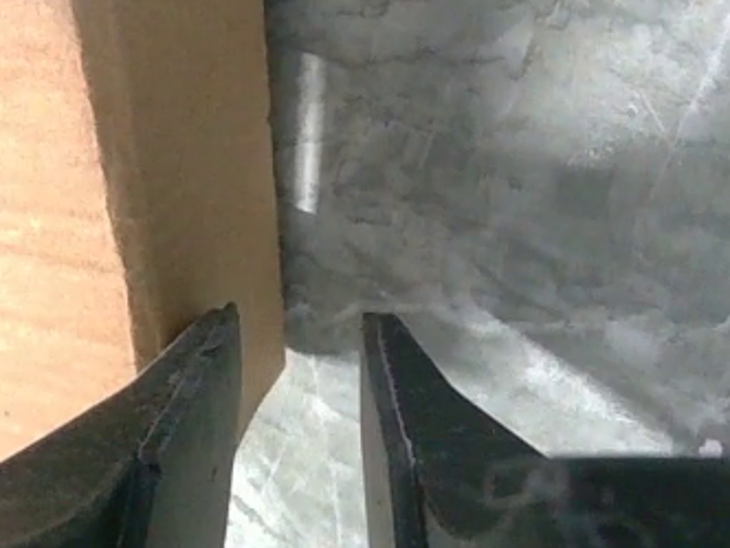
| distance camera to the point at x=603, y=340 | 145 millimeters. |
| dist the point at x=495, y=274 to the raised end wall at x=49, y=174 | 71 millimeters. |
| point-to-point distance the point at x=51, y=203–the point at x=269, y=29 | 61 millimeters. |
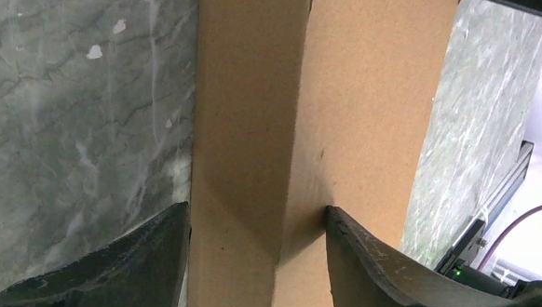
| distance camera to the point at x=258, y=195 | 131 millimeters. |
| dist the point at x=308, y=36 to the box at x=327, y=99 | 22 millimeters. |
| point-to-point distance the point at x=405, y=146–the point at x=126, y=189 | 114 millimeters. |
